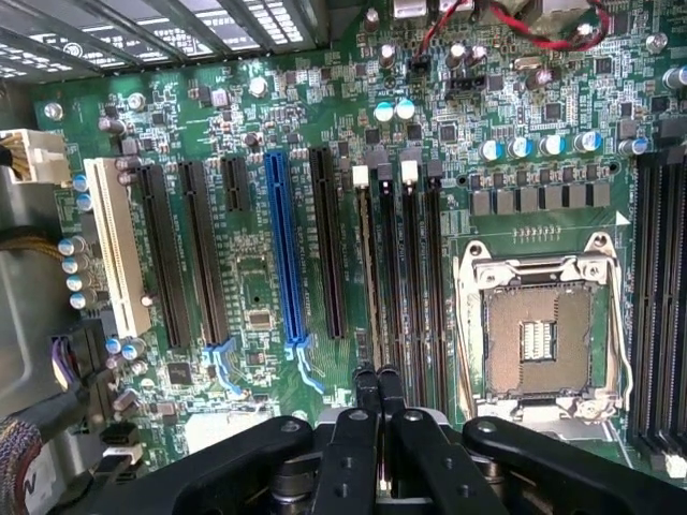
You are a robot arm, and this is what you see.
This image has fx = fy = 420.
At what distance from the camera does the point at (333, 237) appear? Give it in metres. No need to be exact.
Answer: 0.19 metres
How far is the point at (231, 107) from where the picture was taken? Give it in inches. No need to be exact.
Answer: 8 inches
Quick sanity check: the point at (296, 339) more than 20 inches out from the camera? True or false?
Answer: false
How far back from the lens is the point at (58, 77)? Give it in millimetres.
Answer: 192 millimetres
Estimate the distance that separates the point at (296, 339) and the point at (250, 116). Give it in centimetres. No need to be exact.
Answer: 11 centimetres
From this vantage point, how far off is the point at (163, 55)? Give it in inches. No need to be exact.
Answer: 7 inches
